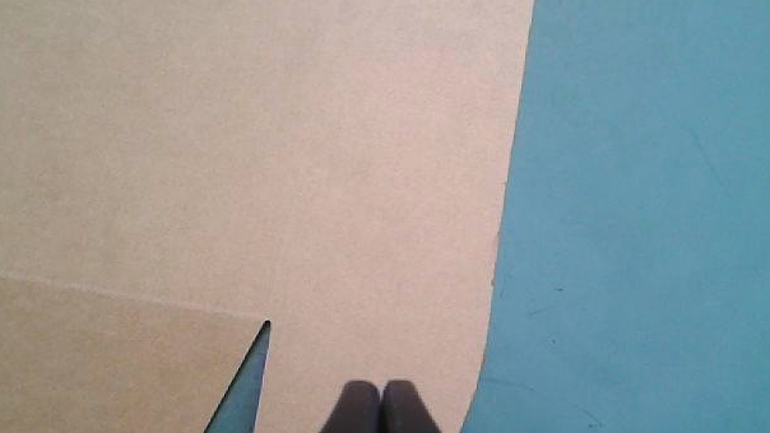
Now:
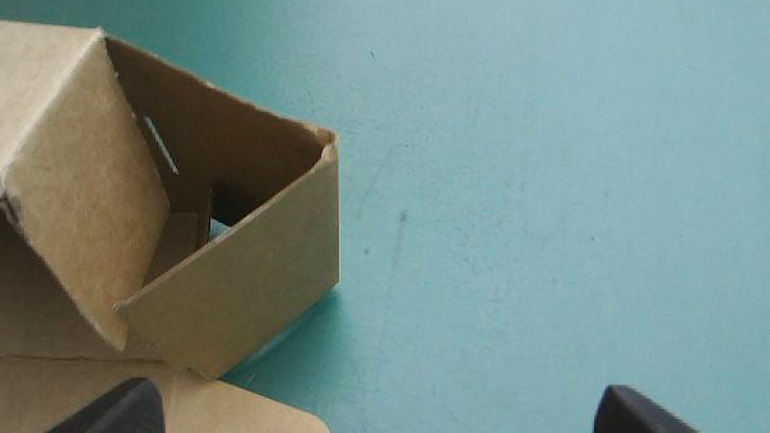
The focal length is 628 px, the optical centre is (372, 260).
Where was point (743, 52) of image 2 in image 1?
out of view
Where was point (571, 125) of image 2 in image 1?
out of view
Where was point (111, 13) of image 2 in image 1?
out of view
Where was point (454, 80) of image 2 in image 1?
out of view
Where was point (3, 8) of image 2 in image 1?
out of view
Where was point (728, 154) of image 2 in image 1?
out of view
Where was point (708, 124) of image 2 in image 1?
out of view
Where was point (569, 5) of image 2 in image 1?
out of view
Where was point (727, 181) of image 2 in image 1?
out of view
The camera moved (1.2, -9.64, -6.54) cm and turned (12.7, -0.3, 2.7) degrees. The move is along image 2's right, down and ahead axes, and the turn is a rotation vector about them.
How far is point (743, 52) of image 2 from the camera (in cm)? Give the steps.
In image 1: out of view, so can't triangulate
Depth ~ 51.4 cm
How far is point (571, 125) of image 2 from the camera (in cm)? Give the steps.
In image 1: out of view, so can't triangulate
Depth ~ 47.9 cm
